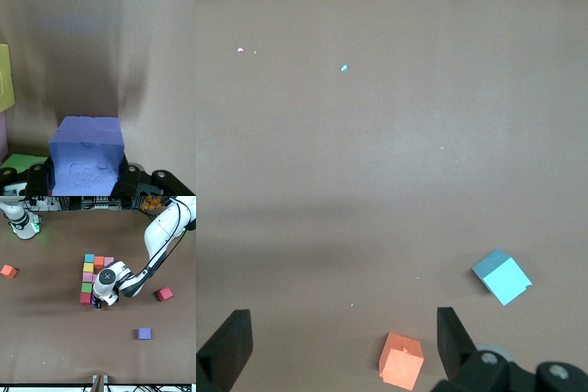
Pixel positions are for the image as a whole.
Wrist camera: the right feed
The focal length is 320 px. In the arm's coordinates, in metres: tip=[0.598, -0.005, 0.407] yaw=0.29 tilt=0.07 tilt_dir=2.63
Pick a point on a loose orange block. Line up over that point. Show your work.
Loose orange block: pixel (402, 361)
Where the gripper would land: (369, 215)
Error right in the picture ≈ 0.054 m
Error up in the picture ≈ -0.243 m
Picture right, in the arm's axes = (cos(yaw), sin(yaw)) = (cos(0.29), sin(0.29)) = (0.958, 0.286)
Picture up, in the arm's axes = (-sin(yaw), cos(yaw)) = (-0.286, 0.958)
Move = error right × picture right + error up × picture up = 0.054 × (0.958, 0.286) + (-0.243) × (-0.286, 0.958) = (0.121, -0.217) m
Target = tip + move = (0.598, -0.005) + (0.121, -0.217) = (0.719, -0.222) m
Length of the move = √(0.121² + (-0.217)²) = 0.248 m
Lined up to begin with (within 0.02 m)? 0.248 ≥ 0.02, so no
